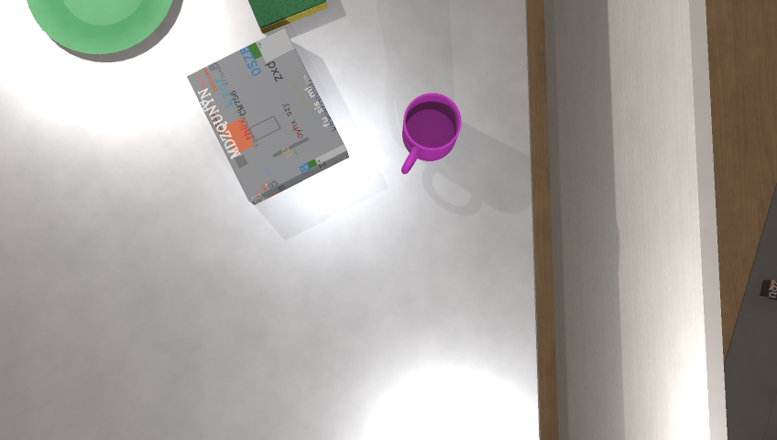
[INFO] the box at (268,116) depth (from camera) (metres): 1.31
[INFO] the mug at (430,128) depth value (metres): 1.36
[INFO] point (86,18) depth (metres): 1.38
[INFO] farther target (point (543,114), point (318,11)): point (543,114)
